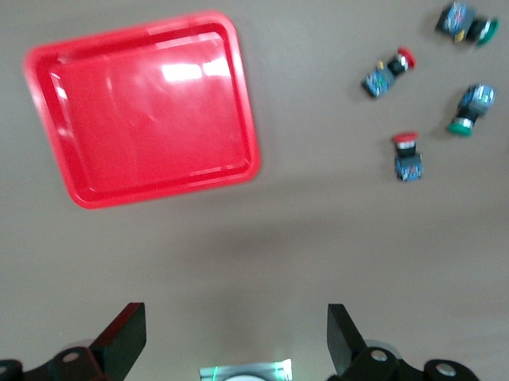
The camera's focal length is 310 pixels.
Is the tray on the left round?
No, it's rectangular.
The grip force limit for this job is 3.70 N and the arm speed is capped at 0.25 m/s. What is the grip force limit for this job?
3.70 N
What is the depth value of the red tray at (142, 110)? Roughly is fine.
about 515 mm
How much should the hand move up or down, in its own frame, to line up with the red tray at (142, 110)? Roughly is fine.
171 mm up
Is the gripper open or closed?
The gripper is open.
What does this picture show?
Seen from above, a shiny red tray and four small blue and black objects with red or green ends sit on a grey surface, with dark gripper fingers at the bottom.
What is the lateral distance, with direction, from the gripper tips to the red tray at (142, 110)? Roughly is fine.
182 mm to the left
